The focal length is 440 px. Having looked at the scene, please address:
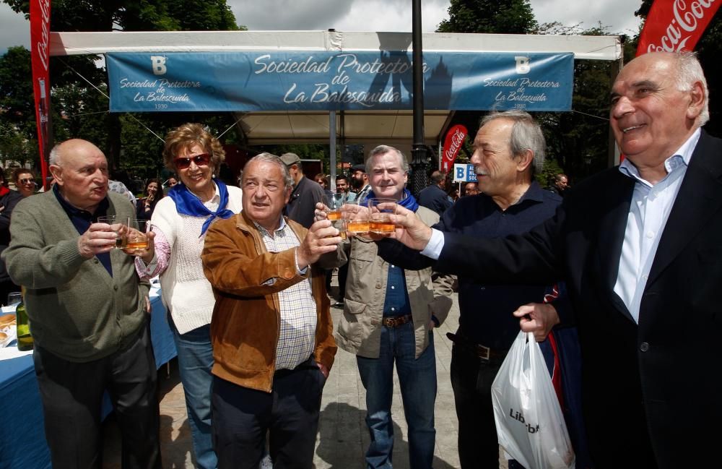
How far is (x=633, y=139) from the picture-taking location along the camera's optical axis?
1542 mm

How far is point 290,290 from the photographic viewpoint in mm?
2172

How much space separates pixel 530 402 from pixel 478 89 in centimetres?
348

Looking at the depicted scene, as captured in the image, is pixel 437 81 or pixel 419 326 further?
pixel 437 81

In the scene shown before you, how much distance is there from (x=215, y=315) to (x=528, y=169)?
173 centimetres

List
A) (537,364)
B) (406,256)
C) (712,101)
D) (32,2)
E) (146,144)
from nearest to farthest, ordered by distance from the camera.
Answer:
(537,364) < (406,256) < (32,2) < (712,101) < (146,144)

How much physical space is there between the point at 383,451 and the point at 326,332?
88 centimetres

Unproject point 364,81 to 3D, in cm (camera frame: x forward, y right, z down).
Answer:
(436, 3, -152)

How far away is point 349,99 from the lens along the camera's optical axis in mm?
4383

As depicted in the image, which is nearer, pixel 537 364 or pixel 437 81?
pixel 537 364

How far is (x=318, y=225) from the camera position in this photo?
1.64m

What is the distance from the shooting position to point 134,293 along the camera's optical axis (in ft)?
8.10

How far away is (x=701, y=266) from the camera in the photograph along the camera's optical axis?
1339 millimetres

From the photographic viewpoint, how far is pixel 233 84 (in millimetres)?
4305

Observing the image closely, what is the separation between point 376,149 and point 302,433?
167 cm

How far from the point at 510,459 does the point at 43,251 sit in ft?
8.17

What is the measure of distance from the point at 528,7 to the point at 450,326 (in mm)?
34379

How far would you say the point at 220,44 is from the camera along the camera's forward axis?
430 centimetres

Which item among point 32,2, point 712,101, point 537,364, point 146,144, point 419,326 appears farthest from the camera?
point 146,144

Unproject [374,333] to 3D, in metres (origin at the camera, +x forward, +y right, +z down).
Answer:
(2.58, 0.08, 0.58)

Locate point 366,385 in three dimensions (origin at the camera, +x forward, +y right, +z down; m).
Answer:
(2.71, 0.03, 0.93)

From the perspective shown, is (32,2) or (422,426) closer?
(422,426)

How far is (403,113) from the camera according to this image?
8180 mm
